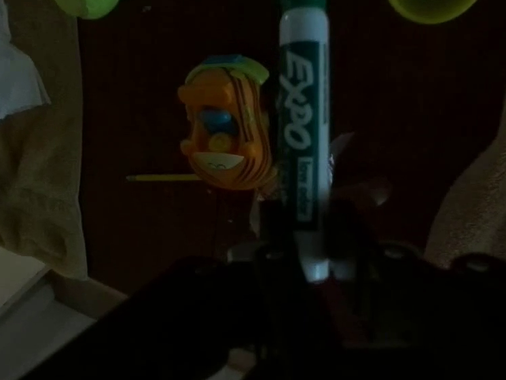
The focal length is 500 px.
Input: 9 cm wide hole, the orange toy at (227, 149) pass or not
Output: yes
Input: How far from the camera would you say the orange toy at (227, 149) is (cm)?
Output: about 41.2 cm
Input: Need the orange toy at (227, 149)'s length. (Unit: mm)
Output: about 112 mm
